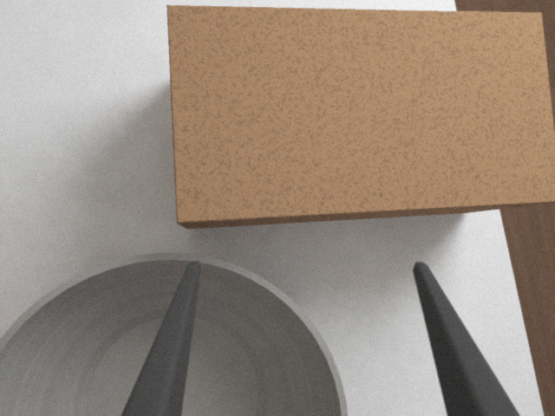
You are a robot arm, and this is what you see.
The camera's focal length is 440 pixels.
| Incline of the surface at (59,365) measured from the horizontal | 52 deg |
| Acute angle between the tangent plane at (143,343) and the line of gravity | 90 deg |
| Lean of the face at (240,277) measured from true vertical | 19 deg |
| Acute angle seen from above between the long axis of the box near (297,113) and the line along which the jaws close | 4 deg |
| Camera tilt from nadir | 10 deg |
